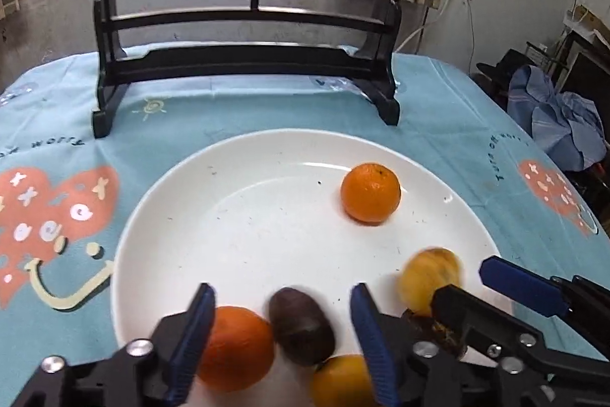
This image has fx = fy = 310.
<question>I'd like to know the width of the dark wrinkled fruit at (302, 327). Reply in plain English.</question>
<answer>Edge to edge, the dark wrinkled fruit at (302, 327) spans 1.0 inches.</answer>
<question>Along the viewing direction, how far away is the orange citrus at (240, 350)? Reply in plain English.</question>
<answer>The distance between the lens and the orange citrus at (240, 350) is 5.0 inches.</answer>
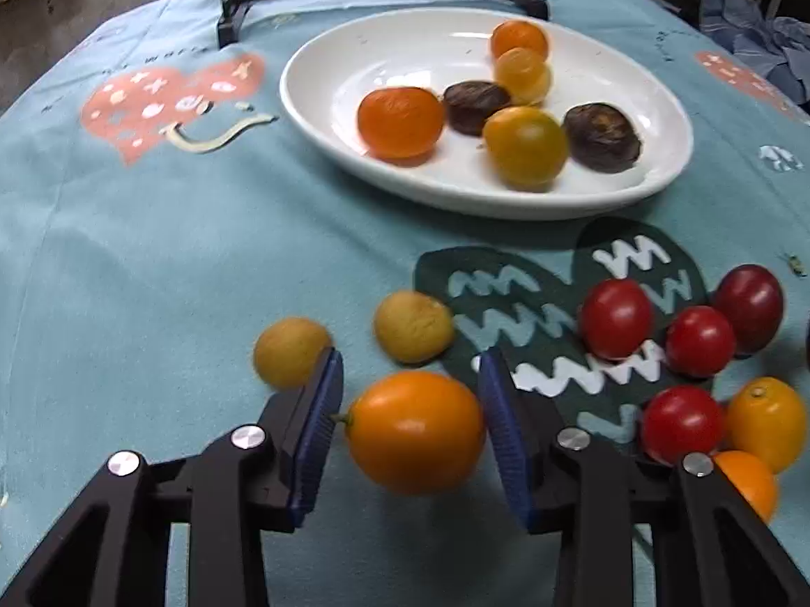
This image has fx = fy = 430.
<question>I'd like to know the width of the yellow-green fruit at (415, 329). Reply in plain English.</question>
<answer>Edge to edge, the yellow-green fruit at (415, 329) spans 1.0 inches.</answer>
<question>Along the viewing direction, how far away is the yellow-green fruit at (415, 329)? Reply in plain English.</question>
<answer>The distance between the lens and the yellow-green fruit at (415, 329) is 5.6 inches.</answer>
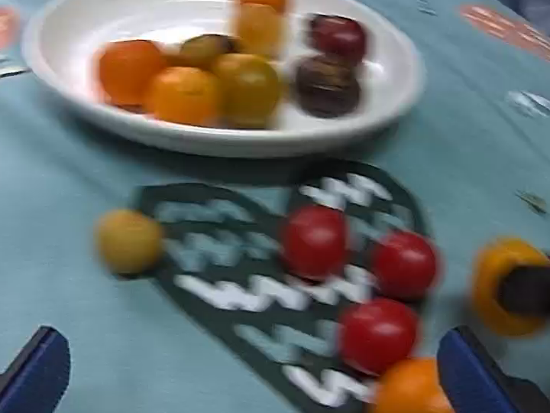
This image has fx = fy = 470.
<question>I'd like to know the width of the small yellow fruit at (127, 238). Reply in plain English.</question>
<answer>Edge to edge, the small yellow fruit at (127, 238) spans 1.0 inches.</answer>
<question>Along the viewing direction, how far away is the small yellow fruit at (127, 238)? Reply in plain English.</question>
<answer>The distance between the lens and the small yellow fruit at (127, 238) is 7.0 inches.</answer>
